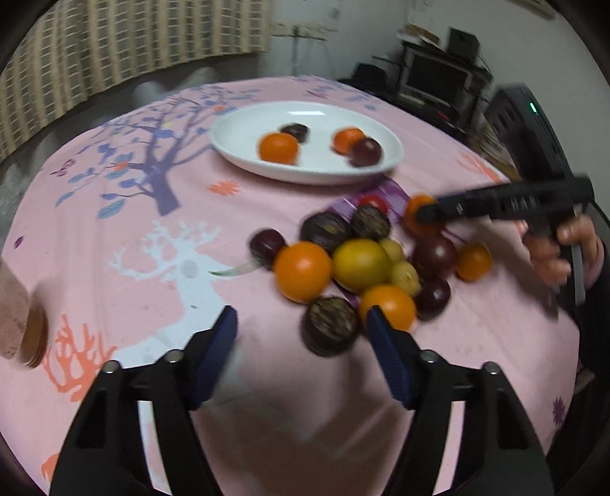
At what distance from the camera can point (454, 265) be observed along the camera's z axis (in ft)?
0.508

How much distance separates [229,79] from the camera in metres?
0.856

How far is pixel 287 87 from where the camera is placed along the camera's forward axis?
1.753 ft

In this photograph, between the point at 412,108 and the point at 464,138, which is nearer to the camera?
the point at 464,138

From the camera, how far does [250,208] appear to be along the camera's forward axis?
21.1 cm

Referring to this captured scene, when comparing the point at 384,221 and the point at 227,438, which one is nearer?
the point at 227,438

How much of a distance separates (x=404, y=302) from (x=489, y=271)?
5.54 inches

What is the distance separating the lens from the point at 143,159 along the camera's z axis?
26.4cm

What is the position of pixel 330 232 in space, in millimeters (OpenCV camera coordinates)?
(21, -15, 176)

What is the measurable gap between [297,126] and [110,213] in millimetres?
261

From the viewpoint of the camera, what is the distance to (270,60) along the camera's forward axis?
2.900 ft

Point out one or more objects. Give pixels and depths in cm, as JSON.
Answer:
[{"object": "dark wrinkled fruit", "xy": [330, 324], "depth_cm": 12.9}, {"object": "monitor", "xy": [434, 82], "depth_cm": 100.8}]

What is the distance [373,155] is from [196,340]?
25.1 centimetres

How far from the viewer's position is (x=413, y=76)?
1103 mm

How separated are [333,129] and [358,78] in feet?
3.482

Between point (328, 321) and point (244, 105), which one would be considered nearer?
point (328, 321)

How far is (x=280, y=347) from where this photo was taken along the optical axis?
0.137 metres

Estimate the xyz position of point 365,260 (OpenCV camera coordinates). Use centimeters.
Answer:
(4.1, 0.6, 14.7)
